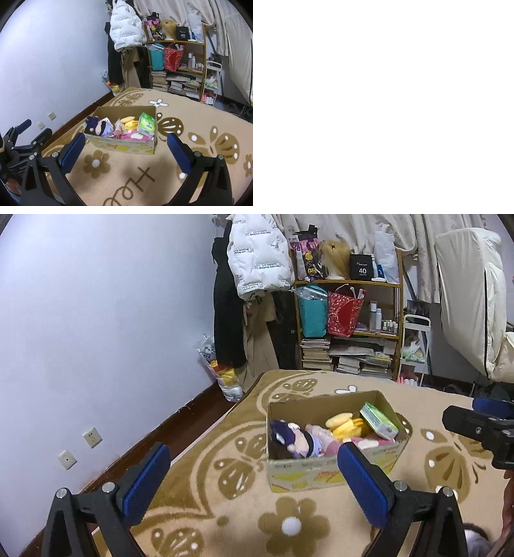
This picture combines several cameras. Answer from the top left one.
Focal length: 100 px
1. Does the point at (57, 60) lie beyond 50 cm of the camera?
yes
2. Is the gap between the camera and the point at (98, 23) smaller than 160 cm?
yes
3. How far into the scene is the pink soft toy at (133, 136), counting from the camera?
about 31.4 cm
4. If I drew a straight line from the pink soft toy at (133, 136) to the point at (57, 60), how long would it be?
about 116.1 cm
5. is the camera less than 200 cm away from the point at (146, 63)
yes
